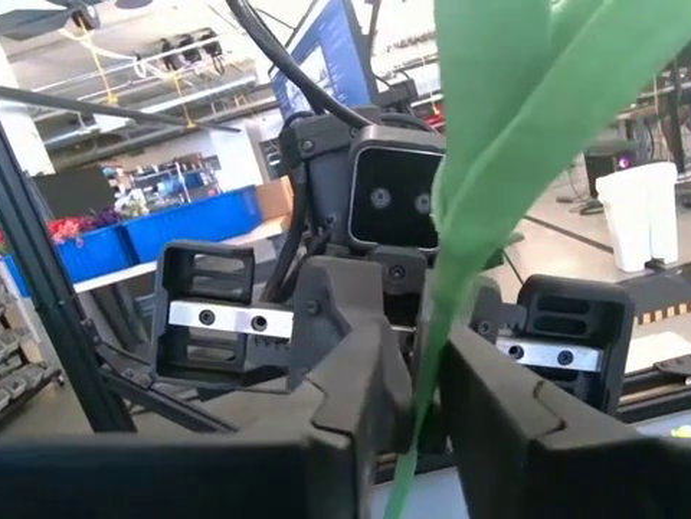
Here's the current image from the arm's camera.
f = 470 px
The picture puts the spot at <552, 172> at a depth of 0.08 metres.
In camera coordinates, the broad leaf at <531, 100> has a depth of 0.07 metres.
Given the spot at <235, 293> and the spot at <108, 41>, the farther one from the lens is the spot at <108, 41>.
The direct distance between the spot at <267, 423> and the broad leaf at <531, 100> works out to 0.06 metres.
